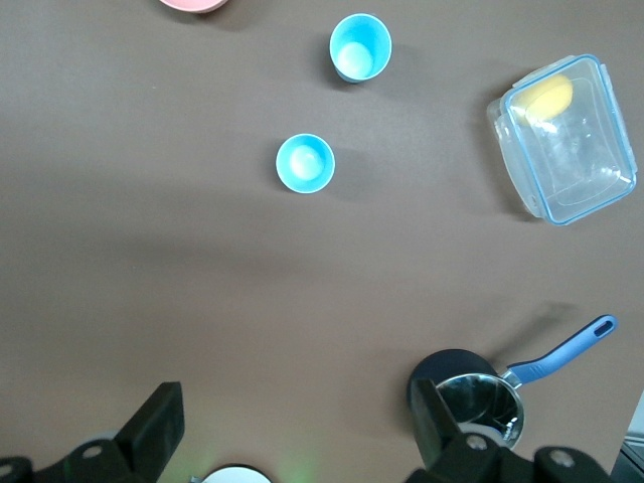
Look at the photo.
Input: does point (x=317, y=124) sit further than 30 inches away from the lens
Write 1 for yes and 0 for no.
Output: 0
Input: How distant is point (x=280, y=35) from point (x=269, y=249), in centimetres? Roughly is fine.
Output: Around 31 centimetres, point to point.
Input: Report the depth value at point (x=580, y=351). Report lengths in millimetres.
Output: That's 599 millimetres.
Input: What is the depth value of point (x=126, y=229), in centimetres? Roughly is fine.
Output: Somewhere near 61 centimetres.
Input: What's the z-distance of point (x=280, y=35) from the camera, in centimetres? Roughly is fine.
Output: Close to 55 centimetres.
